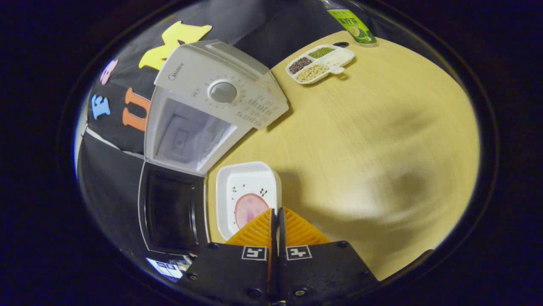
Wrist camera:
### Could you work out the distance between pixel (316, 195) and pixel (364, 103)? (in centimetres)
16.0 cm

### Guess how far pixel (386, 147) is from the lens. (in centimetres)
11.7 cm

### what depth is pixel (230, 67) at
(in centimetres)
14.4 cm

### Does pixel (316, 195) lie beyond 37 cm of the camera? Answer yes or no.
no

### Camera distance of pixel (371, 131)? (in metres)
0.135 m

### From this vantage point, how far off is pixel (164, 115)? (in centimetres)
21.9 cm

